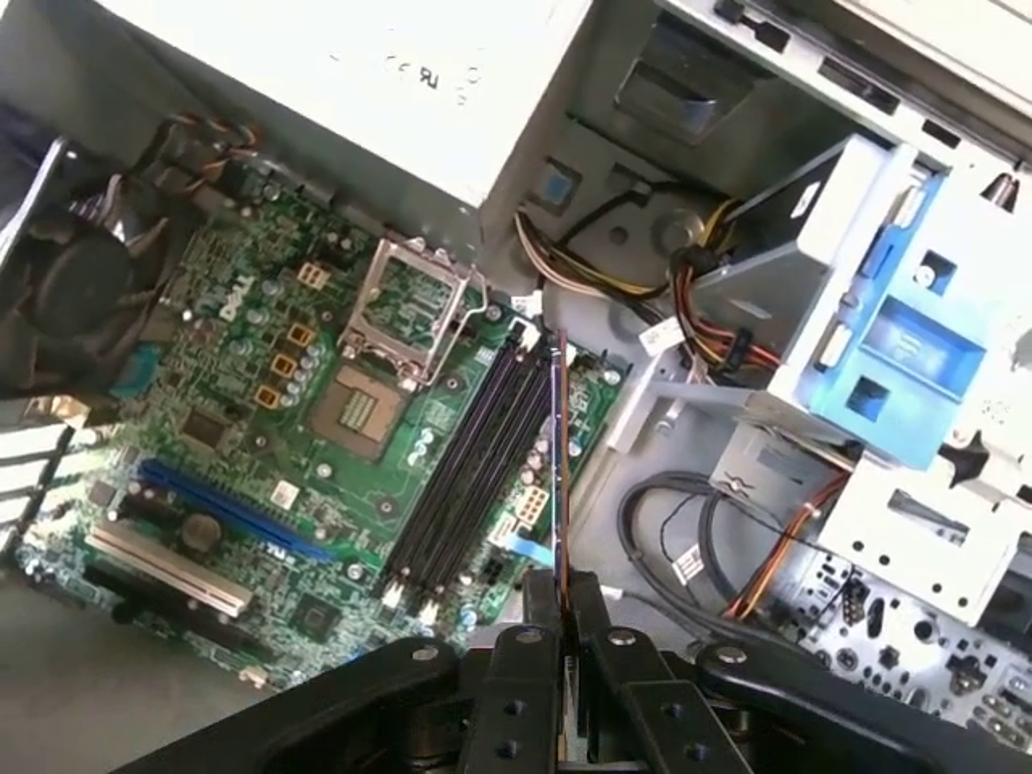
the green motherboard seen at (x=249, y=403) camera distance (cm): 33.5
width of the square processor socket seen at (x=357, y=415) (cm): 4.1
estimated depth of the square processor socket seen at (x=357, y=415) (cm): 33.7
